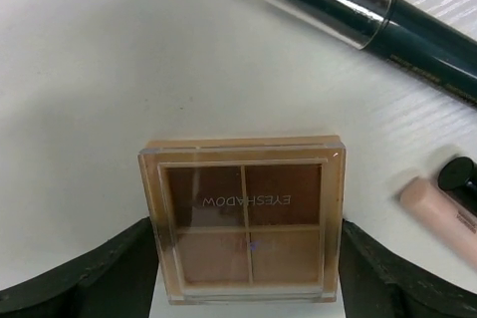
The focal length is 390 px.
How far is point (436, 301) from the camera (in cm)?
7.1
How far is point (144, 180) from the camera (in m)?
0.129
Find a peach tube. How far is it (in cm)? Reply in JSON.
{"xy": [433, 208], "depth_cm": 13.9}
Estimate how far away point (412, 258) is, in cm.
15.7
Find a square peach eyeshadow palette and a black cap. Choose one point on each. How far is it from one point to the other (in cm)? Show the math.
Square peach eyeshadow palette: pixel (245, 210), depth ≈ 13.4 cm
Black cap: pixel (464, 180), depth ≈ 13.1 cm
Gap in the image plane ≈ 7.5 cm
Depth gap = 13.4 - 13.1 = 0.3 cm
Straight-line distance = sqrt(gap in the image plane^2 + depth gap^2) = sqrt(7.5^2 + 0.3^2) = 7.5 cm
